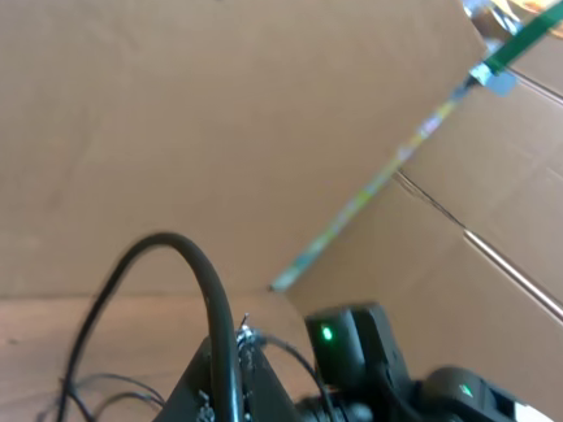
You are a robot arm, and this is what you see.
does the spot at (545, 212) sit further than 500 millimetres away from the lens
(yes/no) Yes.
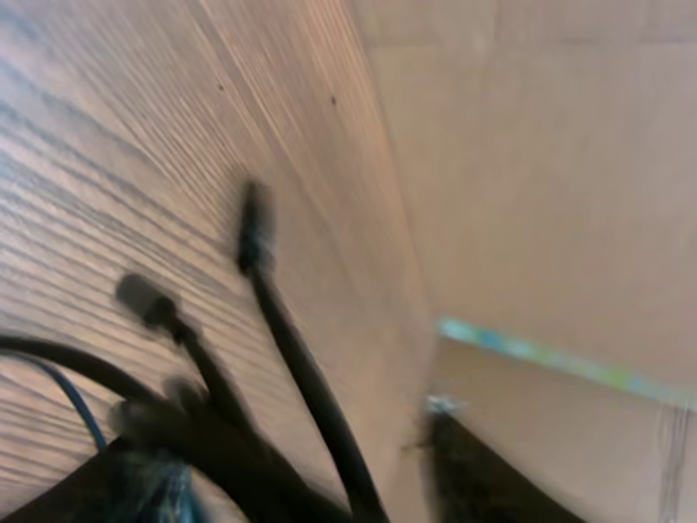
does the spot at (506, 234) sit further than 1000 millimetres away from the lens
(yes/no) No.
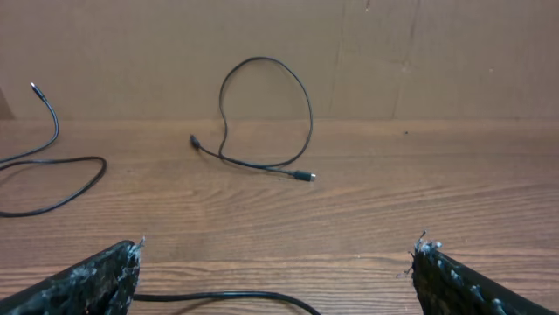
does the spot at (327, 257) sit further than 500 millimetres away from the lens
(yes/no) No.
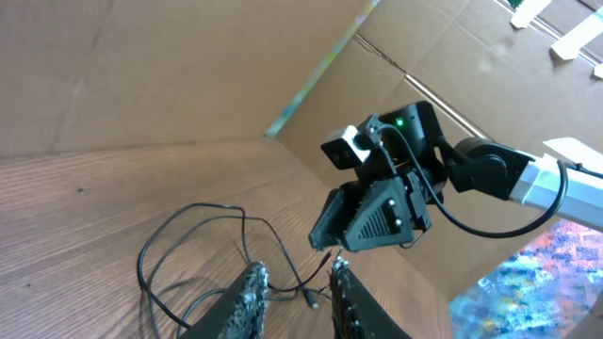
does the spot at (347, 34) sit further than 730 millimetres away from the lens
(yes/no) Yes.
